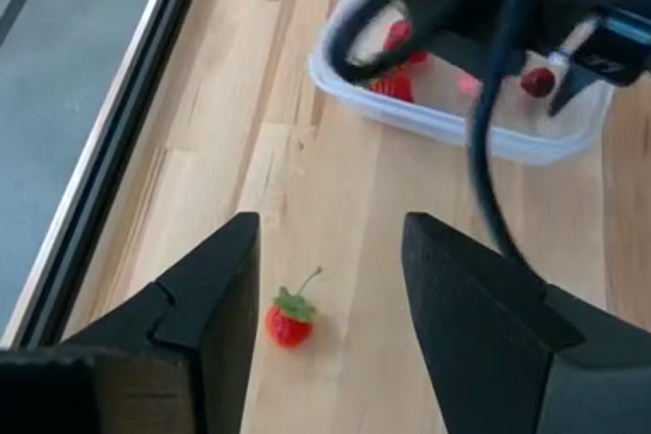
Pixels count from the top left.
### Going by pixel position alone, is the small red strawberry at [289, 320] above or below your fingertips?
Below

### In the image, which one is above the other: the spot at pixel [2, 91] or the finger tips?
The spot at pixel [2, 91]

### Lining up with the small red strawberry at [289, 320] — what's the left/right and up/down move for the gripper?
Left by 12 mm / down by 145 mm

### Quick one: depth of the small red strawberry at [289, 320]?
Approximately 315 mm

